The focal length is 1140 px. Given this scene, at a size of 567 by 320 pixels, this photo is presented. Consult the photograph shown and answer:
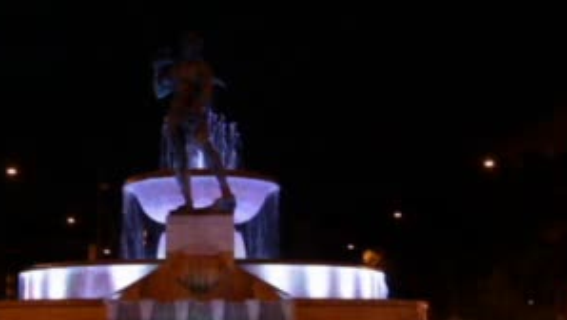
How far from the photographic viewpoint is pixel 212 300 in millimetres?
21672

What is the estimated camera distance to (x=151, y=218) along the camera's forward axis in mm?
29549

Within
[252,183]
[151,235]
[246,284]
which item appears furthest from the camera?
[151,235]

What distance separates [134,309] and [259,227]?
1293 centimetres

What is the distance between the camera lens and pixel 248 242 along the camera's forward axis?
34.6 metres

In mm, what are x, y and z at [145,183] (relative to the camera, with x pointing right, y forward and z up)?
(-3337, 27350, -577)

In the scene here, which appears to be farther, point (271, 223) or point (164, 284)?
point (271, 223)

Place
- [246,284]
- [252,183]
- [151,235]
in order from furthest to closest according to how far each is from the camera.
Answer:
[151,235] > [252,183] > [246,284]

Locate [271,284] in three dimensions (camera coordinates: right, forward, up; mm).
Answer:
(-244, 22076, -2415)

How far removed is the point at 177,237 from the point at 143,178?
3246 millimetres

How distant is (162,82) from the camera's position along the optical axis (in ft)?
82.3

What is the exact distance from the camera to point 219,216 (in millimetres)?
24888

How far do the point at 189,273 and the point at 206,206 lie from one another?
11.5ft

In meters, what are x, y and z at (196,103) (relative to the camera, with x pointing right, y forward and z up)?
(-1.92, 25.10, 1.24)

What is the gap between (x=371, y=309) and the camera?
68.2ft

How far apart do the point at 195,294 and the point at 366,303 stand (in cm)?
363

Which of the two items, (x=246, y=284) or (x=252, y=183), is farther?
(x=252, y=183)

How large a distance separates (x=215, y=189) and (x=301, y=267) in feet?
11.7

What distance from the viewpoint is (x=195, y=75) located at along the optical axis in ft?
81.3

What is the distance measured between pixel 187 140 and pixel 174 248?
103 inches

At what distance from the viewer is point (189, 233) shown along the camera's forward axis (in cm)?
2454

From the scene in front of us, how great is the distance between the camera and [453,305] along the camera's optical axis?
170 feet
